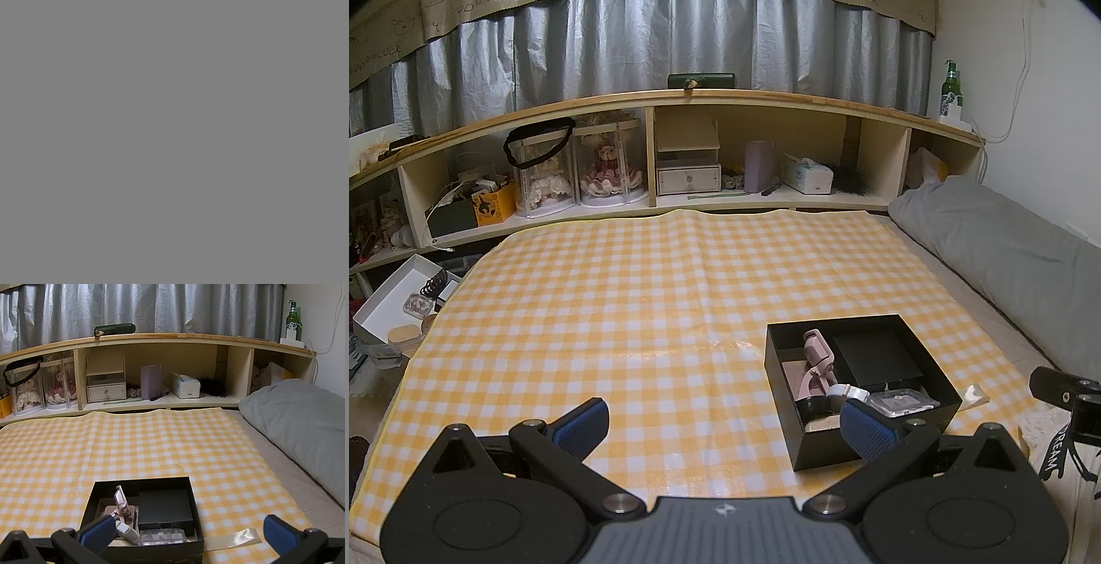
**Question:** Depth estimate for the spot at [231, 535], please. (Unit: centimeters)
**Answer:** about 37 centimeters

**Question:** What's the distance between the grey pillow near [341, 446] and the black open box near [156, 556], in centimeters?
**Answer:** about 53 centimeters

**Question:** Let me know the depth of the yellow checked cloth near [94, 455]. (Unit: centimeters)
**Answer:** about 63 centimeters

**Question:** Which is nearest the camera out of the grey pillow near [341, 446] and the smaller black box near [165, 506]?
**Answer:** the smaller black box

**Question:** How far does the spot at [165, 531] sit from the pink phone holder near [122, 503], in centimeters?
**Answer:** about 10 centimeters

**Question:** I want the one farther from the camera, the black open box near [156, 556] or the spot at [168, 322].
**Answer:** the spot at [168, 322]

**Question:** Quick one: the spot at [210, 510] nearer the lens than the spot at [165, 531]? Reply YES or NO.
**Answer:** NO

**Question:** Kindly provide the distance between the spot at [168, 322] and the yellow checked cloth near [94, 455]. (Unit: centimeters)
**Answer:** about 77 centimeters

